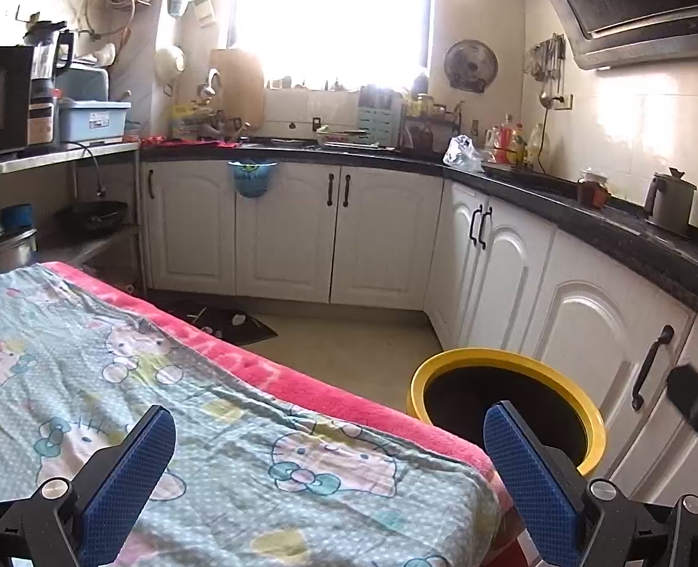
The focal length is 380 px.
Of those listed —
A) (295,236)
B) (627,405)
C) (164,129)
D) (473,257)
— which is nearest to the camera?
(627,405)

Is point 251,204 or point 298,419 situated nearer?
point 298,419

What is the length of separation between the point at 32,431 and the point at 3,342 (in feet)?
0.63

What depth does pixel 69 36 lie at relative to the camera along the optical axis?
0.75 metres

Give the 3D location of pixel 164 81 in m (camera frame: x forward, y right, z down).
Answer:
(1.589, -0.921, -1.060)

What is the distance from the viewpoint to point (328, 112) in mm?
1855

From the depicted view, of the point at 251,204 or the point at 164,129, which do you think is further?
the point at 164,129

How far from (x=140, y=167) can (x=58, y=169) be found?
1.347 ft

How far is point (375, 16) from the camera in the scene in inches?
68.81

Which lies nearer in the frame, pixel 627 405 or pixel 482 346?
pixel 627 405

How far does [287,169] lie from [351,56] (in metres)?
0.93

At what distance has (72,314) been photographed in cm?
40.8

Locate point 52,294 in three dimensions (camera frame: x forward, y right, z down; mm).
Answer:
(446, -445, 9)

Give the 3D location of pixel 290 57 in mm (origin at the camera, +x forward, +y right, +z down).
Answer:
(1808, -298, -1248)

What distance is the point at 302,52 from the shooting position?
1803 mm

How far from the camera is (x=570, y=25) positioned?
105.8cm

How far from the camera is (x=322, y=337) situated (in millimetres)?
1564

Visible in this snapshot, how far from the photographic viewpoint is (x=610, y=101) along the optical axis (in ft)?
3.55

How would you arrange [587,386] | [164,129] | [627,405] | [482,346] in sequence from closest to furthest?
[627,405]
[587,386]
[482,346]
[164,129]

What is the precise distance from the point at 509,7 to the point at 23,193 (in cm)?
258.9

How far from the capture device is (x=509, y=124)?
1526 millimetres

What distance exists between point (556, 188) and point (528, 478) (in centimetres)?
111.2

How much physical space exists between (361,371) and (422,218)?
652 millimetres
